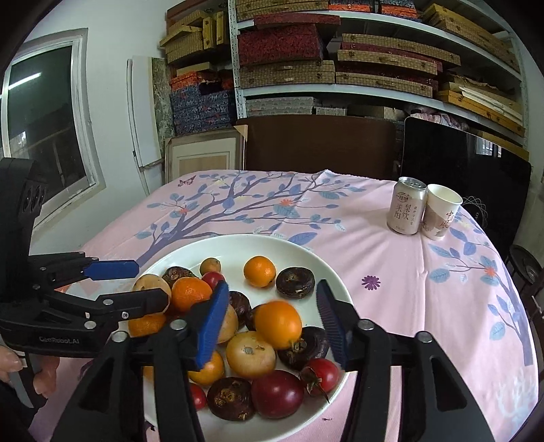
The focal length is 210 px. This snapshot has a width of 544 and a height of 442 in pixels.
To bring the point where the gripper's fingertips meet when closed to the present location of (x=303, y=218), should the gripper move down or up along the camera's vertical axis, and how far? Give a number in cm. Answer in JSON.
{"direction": "up", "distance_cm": 6.2}

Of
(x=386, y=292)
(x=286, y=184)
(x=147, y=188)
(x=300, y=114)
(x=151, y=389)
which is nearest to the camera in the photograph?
(x=151, y=389)

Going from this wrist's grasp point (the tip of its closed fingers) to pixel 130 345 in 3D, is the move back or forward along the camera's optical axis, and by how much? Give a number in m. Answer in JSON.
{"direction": "back", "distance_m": 0.070}

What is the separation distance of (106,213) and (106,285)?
3.679 ft

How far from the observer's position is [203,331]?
0.074m

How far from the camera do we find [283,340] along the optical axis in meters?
0.151

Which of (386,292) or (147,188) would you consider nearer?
(386,292)

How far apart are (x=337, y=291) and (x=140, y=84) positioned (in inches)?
63.85

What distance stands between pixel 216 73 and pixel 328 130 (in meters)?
1.089

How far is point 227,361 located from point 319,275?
13.5 cm

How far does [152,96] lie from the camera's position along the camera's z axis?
107.8cm

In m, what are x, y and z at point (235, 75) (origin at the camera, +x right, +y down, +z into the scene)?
(-0.221, -0.921, 0.966)

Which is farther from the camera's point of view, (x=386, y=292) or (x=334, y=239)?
(x=334, y=239)

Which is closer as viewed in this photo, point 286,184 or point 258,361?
point 258,361

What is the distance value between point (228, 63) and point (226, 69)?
93 millimetres

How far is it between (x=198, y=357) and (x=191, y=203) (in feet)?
1.521

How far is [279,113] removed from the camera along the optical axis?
1.068m

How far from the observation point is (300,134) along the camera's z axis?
3.434ft

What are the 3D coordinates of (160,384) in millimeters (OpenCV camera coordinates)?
(-34, 46, 43)

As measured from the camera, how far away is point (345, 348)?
0.063 meters

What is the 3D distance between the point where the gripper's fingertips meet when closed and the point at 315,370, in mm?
67

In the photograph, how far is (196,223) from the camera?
394 mm

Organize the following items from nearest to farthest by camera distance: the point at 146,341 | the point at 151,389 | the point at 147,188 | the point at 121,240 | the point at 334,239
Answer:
the point at 146,341
the point at 151,389
the point at 334,239
the point at 121,240
the point at 147,188

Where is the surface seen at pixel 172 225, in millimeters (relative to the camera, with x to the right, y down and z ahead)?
(-209, -14, 399)

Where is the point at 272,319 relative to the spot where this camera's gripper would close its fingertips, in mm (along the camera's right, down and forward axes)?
(-2, 33, 26)

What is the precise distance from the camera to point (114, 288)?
25.4 cm

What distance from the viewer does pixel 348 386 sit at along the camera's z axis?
5.68 inches
